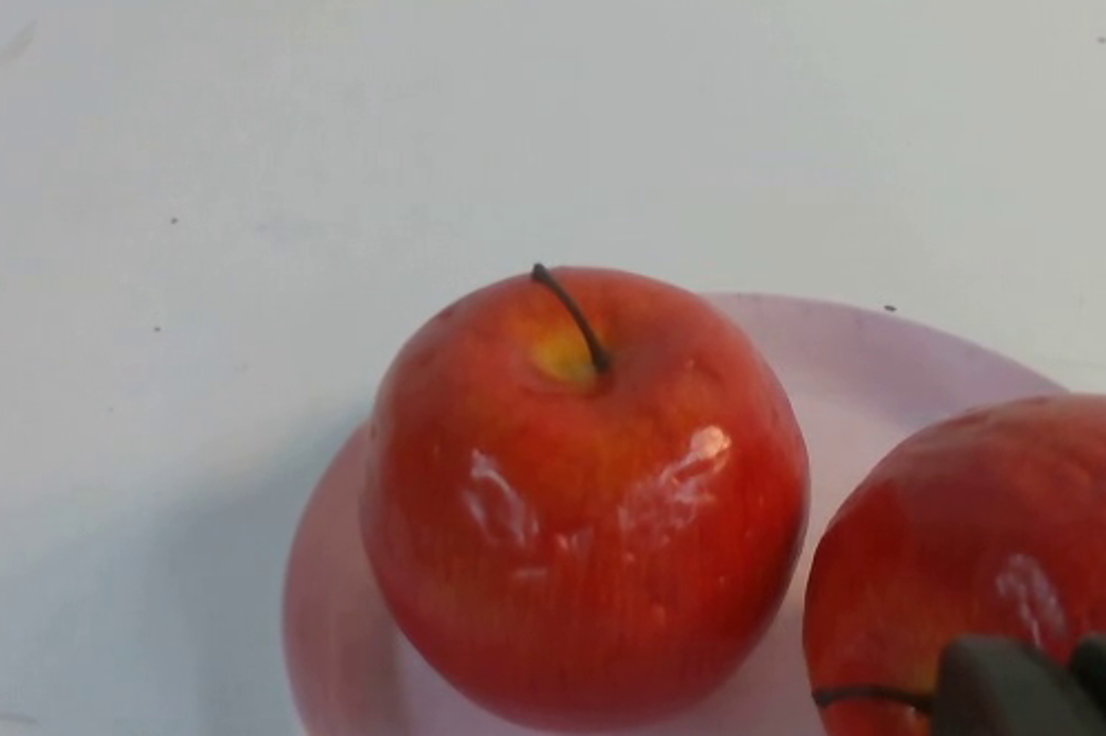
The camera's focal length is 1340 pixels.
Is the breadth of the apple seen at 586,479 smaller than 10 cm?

yes

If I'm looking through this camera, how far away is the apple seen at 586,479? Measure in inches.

approx. 8.2 in

